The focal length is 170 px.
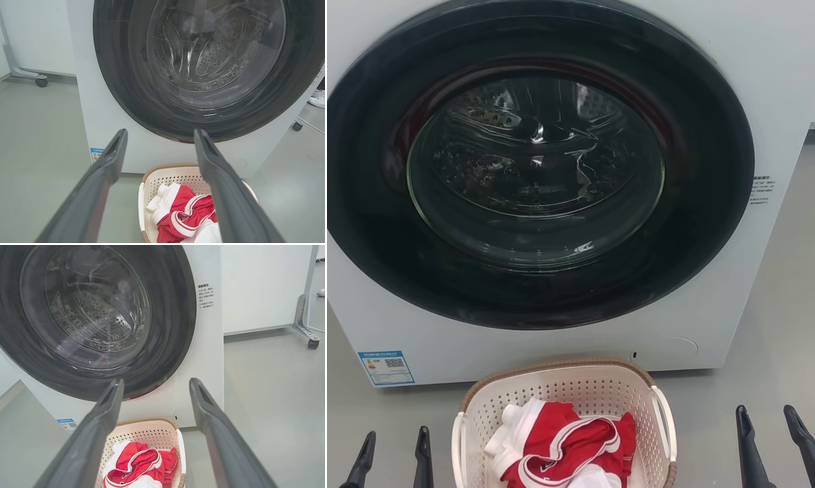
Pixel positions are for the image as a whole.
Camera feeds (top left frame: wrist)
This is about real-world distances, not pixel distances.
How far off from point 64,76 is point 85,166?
86.8 centimetres

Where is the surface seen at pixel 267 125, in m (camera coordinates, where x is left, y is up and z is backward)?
(-0.309, -0.012, -0.480)

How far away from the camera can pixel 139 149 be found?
0.53 m

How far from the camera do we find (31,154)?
2.098ft

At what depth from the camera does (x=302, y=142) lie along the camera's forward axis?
1.09m

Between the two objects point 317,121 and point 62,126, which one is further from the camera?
point 317,121

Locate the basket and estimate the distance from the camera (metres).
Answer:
(176, 173), 0.496 metres

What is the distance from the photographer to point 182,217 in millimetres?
433

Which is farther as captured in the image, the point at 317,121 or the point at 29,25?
the point at 317,121

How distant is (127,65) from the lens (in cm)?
36.1

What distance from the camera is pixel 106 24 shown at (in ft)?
1.03

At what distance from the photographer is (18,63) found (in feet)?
3.63

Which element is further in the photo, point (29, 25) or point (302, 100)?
point (29, 25)

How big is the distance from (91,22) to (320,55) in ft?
1.61

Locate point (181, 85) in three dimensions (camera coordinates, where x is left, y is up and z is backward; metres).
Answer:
(-0.050, 0.094, -0.428)

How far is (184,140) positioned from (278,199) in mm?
571

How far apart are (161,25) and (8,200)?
2.211ft

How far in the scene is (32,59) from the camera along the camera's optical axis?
1095 millimetres
